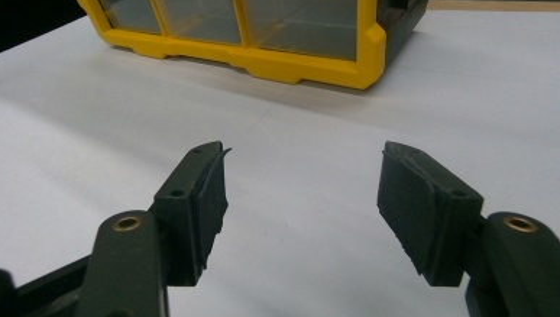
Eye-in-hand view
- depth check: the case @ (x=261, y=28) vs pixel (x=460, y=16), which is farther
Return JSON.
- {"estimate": "pixel (x=460, y=16)"}
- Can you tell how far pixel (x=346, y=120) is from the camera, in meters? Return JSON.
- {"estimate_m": 0.251}
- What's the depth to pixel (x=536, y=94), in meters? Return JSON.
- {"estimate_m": 0.241}
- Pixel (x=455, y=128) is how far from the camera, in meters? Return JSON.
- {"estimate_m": 0.227}
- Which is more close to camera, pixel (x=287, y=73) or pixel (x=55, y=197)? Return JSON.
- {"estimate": "pixel (x=55, y=197)"}
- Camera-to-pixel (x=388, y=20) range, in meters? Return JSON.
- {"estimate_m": 0.244}
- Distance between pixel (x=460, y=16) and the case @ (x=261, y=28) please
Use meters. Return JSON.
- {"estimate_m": 0.236}
